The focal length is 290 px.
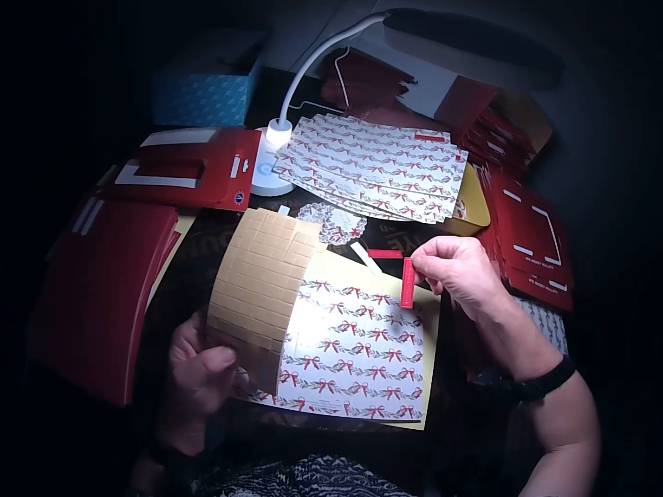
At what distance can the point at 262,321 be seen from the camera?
214mm

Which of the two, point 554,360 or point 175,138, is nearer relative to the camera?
point 554,360

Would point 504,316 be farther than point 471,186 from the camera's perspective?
No

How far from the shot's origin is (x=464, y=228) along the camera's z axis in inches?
18.14

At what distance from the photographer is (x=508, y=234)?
0.445 m

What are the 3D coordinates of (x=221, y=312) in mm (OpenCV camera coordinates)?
(-91, 52, 218)

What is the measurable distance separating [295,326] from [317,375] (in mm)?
65

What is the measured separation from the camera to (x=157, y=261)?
309 millimetres

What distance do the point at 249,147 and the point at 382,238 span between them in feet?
0.881

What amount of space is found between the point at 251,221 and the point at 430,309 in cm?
29.2

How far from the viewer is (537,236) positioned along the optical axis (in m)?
0.480

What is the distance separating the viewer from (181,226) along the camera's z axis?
1.213 ft

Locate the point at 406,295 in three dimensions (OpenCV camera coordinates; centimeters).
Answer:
(8.6, 5.5, 32.2)

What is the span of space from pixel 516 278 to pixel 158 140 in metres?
0.686

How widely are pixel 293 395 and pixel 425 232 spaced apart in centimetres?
34.5

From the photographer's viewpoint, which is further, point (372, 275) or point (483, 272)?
point (372, 275)

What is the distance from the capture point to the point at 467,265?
27.0 cm

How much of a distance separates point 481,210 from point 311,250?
0.410 metres

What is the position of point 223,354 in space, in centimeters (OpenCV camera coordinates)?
(-9.2, 8.8, 21.5)

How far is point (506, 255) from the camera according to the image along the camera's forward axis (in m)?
0.426

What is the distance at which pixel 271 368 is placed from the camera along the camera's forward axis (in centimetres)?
21.6

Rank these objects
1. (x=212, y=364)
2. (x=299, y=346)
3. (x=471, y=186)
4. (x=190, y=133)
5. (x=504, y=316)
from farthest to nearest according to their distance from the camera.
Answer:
(x=471, y=186), (x=190, y=133), (x=299, y=346), (x=504, y=316), (x=212, y=364)

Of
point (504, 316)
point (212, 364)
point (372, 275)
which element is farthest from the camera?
point (372, 275)
